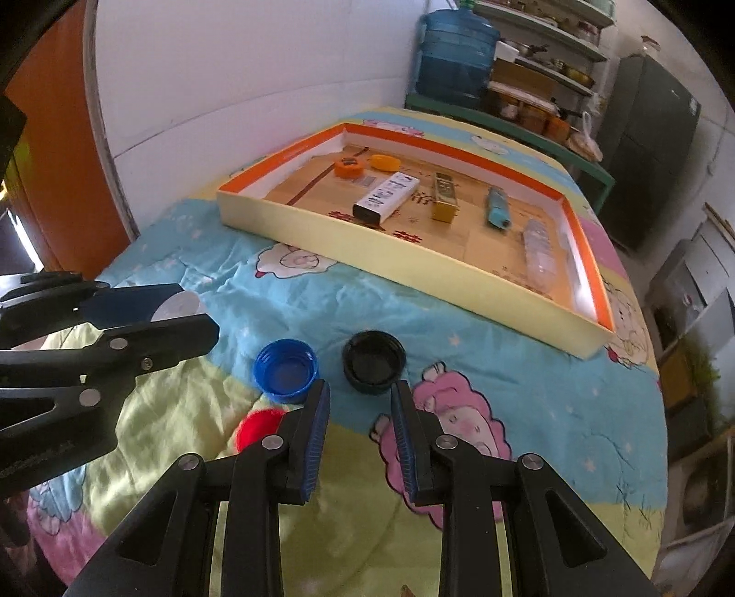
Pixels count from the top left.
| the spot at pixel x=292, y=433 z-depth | 85 millimetres |
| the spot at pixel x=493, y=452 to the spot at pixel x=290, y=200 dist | 237 millimetres |
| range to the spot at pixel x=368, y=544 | 89 millimetres |
